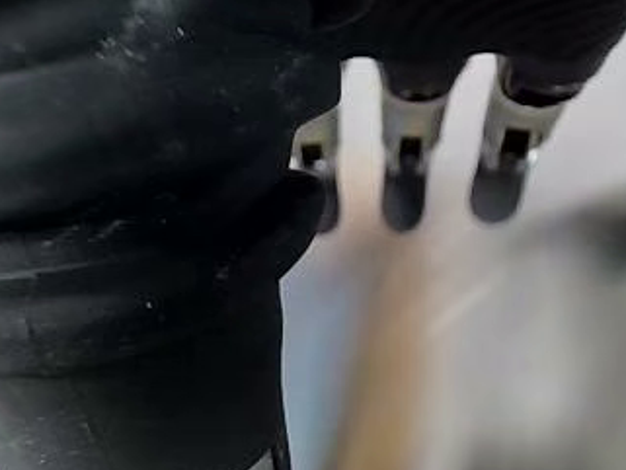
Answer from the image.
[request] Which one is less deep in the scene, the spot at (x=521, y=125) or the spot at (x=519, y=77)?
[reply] The spot at (x=519, y=77)
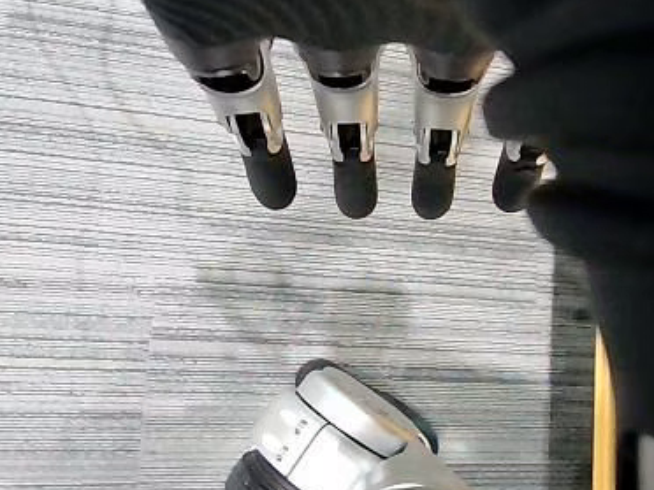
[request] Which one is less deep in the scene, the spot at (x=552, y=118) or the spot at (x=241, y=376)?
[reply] The spot at (x=552, y=118)
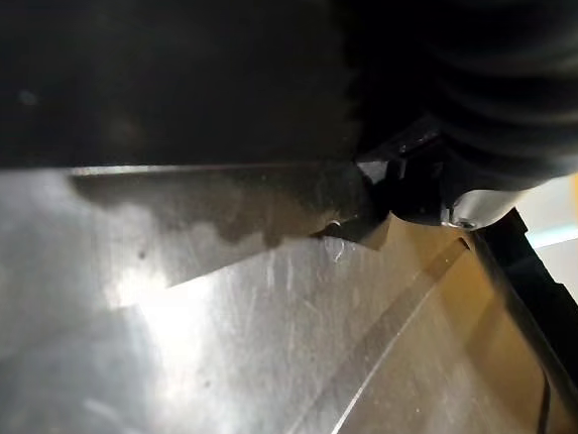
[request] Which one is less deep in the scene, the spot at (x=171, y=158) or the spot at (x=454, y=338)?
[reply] The spot at (x=171, y=158)
